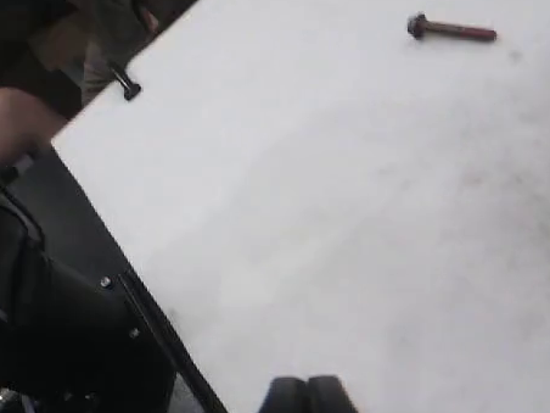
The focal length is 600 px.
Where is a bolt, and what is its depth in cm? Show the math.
Location: (419, 27)
Edges: (408, 26), (483, 28)
Size in pixels = sqrt((483 - 408)^2 + (28 - 26)^2) = 75 px
True size: about 6.1 cm
Depth = focal length * true size / size in pixels = 600 * 6.1 / 75 = 48.8 cm
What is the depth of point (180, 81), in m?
0.640
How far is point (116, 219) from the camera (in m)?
0.576
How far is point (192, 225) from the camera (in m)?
0.522
